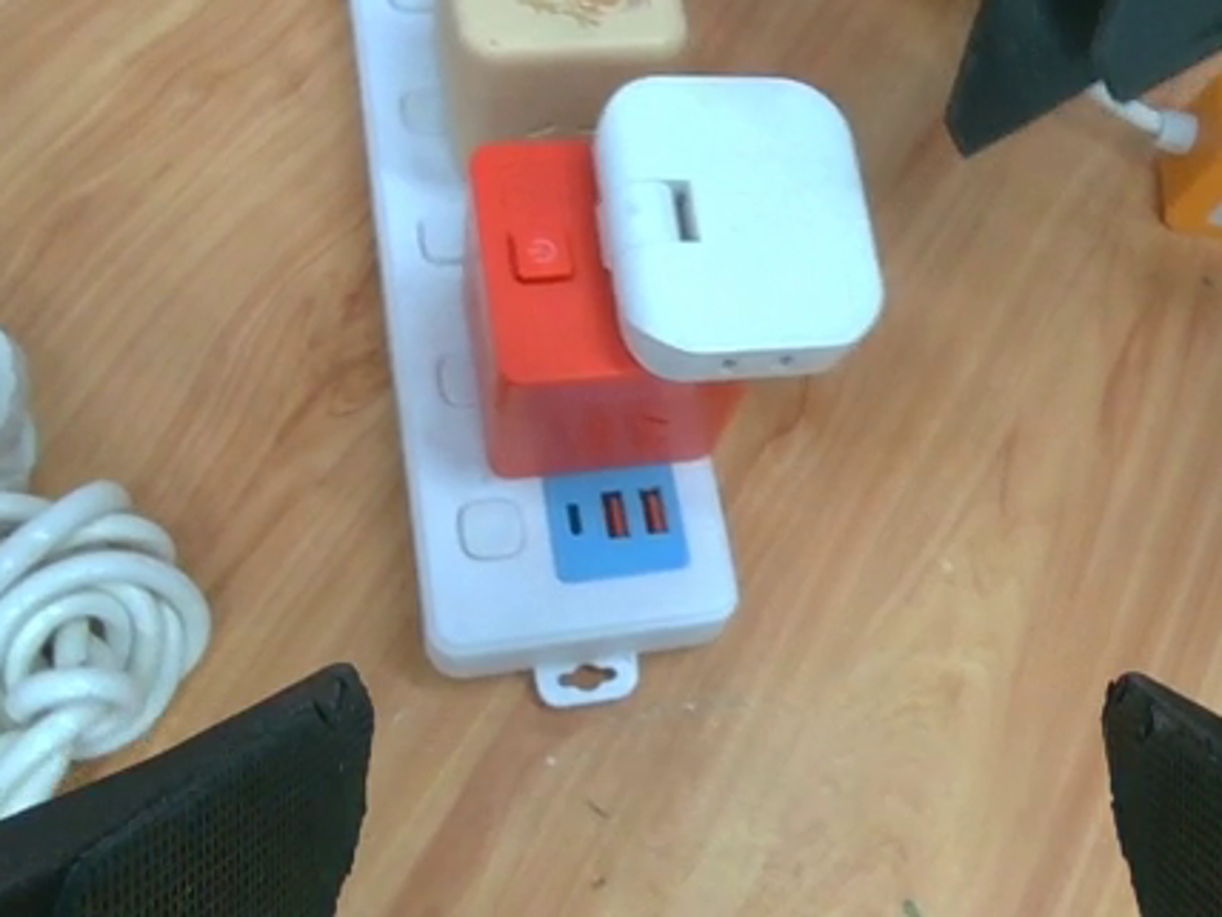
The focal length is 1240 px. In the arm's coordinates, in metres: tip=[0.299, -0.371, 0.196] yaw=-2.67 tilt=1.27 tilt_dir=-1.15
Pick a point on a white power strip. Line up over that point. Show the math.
White power strip: at (506, 615)
Going straight down, the gripper lands at: (613, 875)
Offset right in the picture ≈ -0.032 m
Offset up in the picture ≈ 0.057 m
Picture right, in the arm's axes = (cos(yaw), sin(yaw)) = (cos(-2.67), sin(-2.67)) = (-0.891, -0.454)
Picture up, in the arm's axes = (-sin(yaw), cos(yaw)) = (0.454, -0.891)
Move = offset right × picture right + offset up × picture up = -0.032 × (-0.891, -0.454) + 0.057 × (0.454, -0.891) = (0.054, -0.036) m
Target = tip + move = (0.299, -0.371) + (0.054, -0.036) = (0.353, -0.407) m
Length of the move = √(0.054² + (-0.036)²) = 0.065 m
Already lined up (within 0.02 m)? 0.065 ≥ 0.02, so no
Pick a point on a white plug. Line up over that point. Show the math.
White plug: at (743, 258)
Going straight down, the gripper lands at: (613, 875)
Offset right in the picture ≈ 0.011 m
Offset up in the picture ≈ 0.112 m
Picture right, in the arm's axes = (cos(yaw), sin(yaw)) = (cos(-2.67), sin(-2.67)) = (-0.891, -0.454)
Picture up, in the arm's axes = (-sin(yaw), cos(yaw)) = (0.454, -0.891)
Move = offset right × picture right + offset up × picture up = 0.011 × (-0.891, -0.454) + 0.112 × (0.454, -0.891) = (0.041, -0.105) m
Target = tip + move = (0.299, -0.371) + (0.041, -0.105) = (0.340, -0.476) m
Length of the move = √(0.041² + (-0.105)²) = 0.113 m
Already lined up (within 0.02 m)? 0.113 ≥ 0.02, so no
